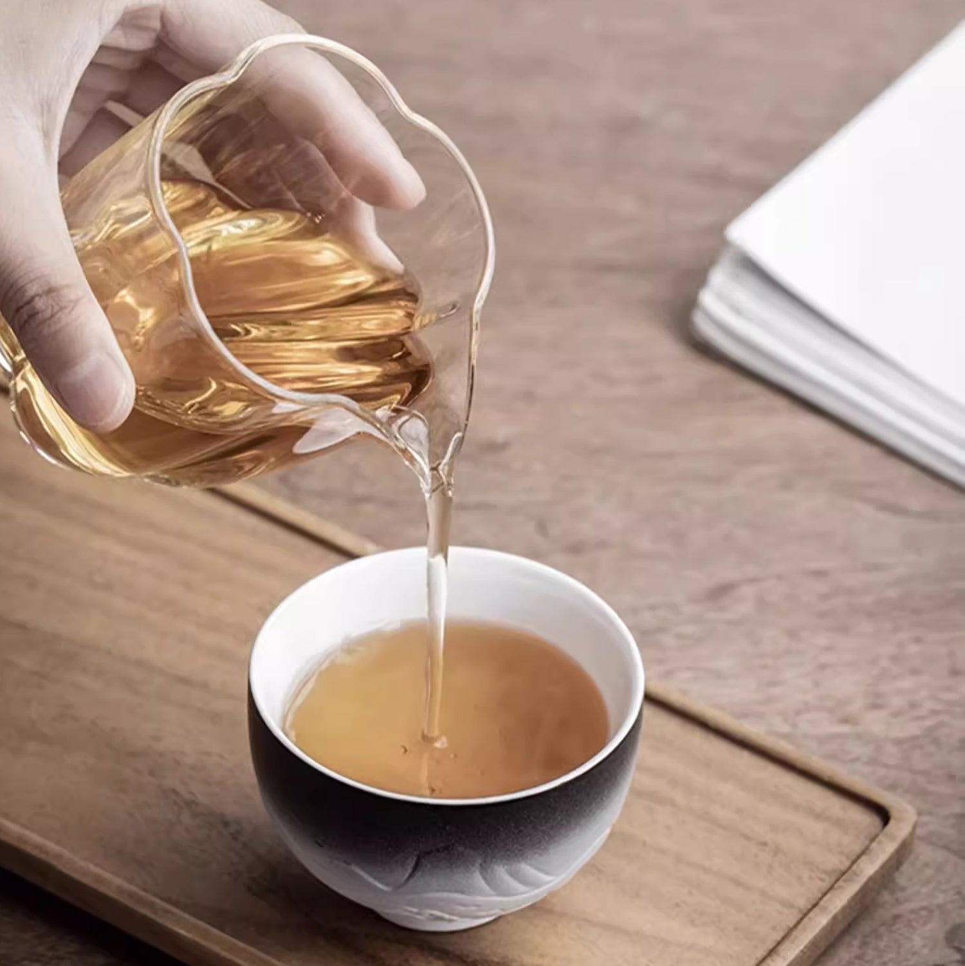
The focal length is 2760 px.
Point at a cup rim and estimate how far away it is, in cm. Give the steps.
Position in the image: (486, 799)
Opposite edges: (248, 677), (643, 677)
Size in pixels = 643 - 248 = 395 px
Real size: about 7.5 cm
Depth = focal length * real size / size in pixels = 2760 * 7.5 / 395 = 52.4 cm
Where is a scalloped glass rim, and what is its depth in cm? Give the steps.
Position in the image: (182, 248)
Opposite edges: (222, 71), (468, 399)
Size in pixels = sqrt((468 - 222)^2 + (399 - 71)^2) = 410 px
Real size: about 7.5 cm
Depth = focal length * real size / size in pixels = 2760 * 7.5 / 410 = 50.5 cm
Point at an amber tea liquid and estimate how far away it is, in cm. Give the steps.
Position in the image: (479, 713)
Opposite edges: (291, 713), (606, 716)
Size in pixels = sqrt((606 - 291)^2 + (716 - 713)^2) = 315 px
Real size: about 6.2 cm
Depth = focal length * real size / size in pixels = 2760 * 6.2 / 315 = 54.3 cm
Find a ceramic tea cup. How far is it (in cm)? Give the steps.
Position in the image: (437, 831)
Opposite edges: (445, 929), (451, 552)
Size in pixels = sqrt((451 - 445)^2 + (929 - 552)^2) = 377 px
Real size: about 7.0 cm
Depth = focal length * real size / size in pixels = 2760 * 7.0 / 377 = 51.2 cm
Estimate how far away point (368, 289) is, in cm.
54.5
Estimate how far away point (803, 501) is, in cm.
65.5
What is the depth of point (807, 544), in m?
0.642
